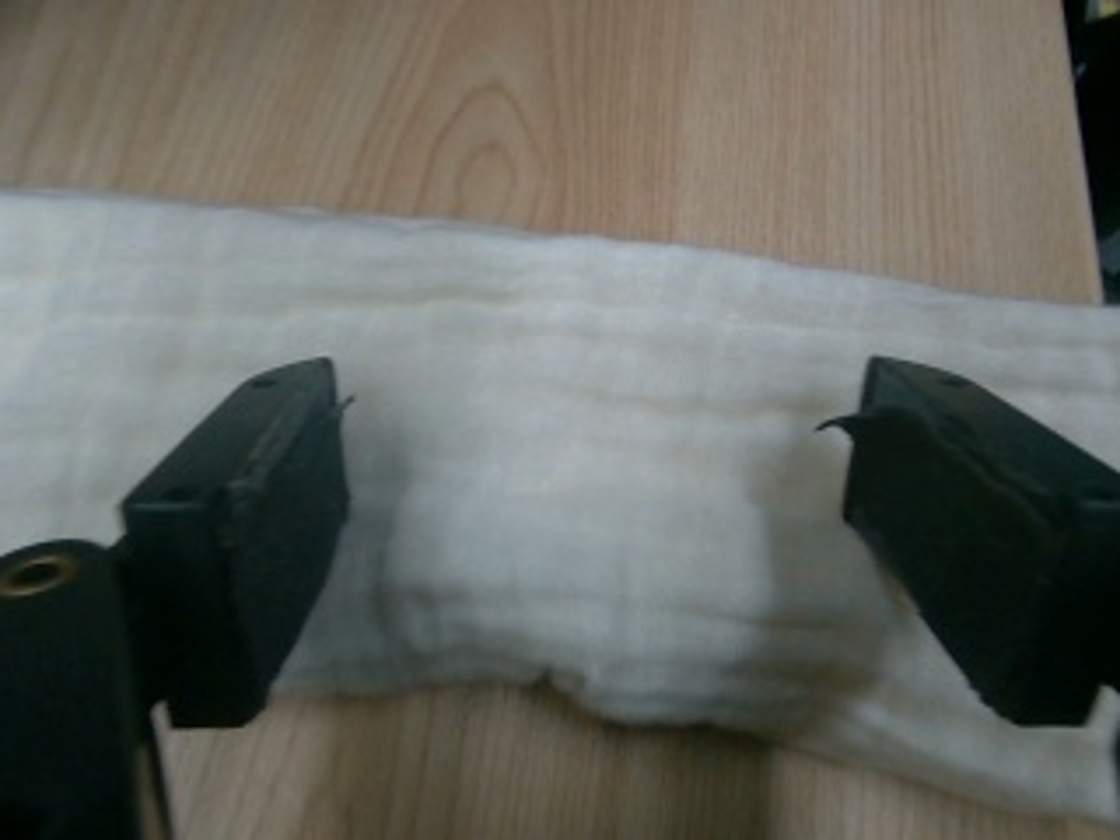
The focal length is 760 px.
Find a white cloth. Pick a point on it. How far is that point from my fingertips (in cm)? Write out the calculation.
Where the fingertips would meet: at (610, 433), depth ≈ 11.2 cm
White cloth: at (600, 547), depth ≈ 9.4 cm
Ahead = object depth − fingertip depth = 9.4 − 11.2 = -1.8 cm
Right of the fingertips ≈ -0.3 cm
Down from the fingertips ≈ 1.4 cm
Total distance = √(ahead² + right² + down²) = √((-1.8)² + (-0.3)² + 1.4²) = 2.3 cm
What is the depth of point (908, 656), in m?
0.098
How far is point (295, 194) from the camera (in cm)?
12.9
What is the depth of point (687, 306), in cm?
10.6
